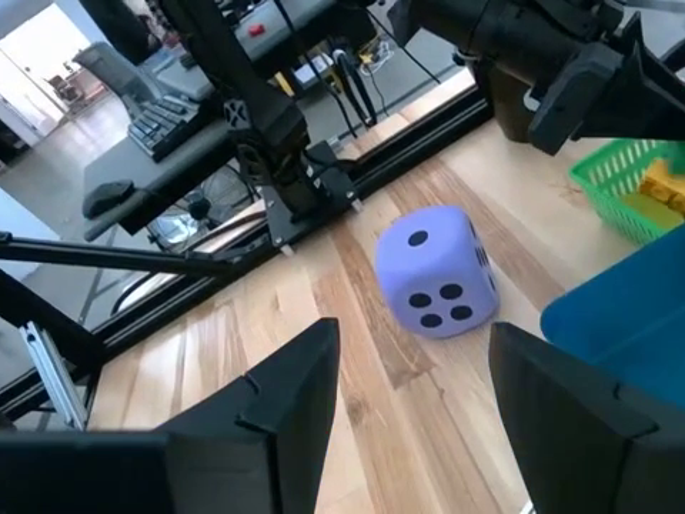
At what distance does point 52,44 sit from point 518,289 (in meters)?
5.346

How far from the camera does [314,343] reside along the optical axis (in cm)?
9.1

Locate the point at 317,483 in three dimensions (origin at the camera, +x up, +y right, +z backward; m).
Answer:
(-0.042, -0.005, -0.087)

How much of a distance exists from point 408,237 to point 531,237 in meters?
0.126

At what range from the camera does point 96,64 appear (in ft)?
11.018

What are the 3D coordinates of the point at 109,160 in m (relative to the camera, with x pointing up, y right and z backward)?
(0.247, -0.595, -1.221)

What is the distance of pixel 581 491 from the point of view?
6.6 centimetres

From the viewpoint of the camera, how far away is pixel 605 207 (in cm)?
34.0

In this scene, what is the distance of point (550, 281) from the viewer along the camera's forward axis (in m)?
0.368

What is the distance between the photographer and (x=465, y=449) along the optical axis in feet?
1.017

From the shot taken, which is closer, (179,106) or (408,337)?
(408,337)

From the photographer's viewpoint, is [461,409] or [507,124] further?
[507,124]

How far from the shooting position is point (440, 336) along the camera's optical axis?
37.8 cm

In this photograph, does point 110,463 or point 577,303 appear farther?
point 577,303

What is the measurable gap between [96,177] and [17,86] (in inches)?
177.42

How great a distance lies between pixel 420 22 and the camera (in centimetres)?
30.8

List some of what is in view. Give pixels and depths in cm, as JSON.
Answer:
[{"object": "purple die", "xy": [440, 271], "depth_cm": 33.4}]

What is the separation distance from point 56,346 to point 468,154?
0.574 metres
